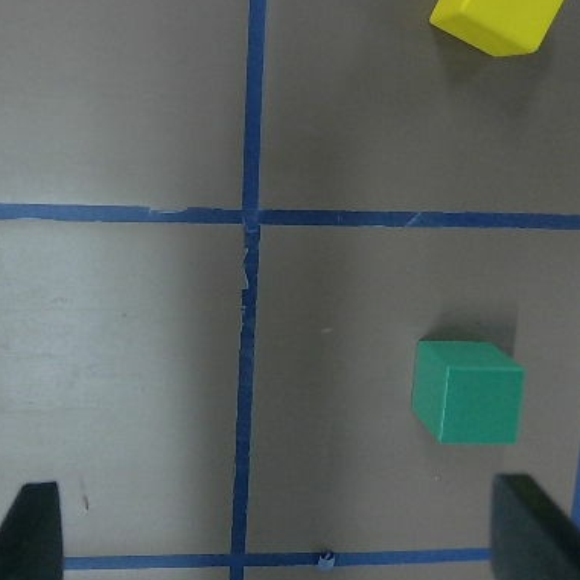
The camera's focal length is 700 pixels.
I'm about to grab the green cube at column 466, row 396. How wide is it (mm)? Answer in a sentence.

I'd estimate 68 millimeters.

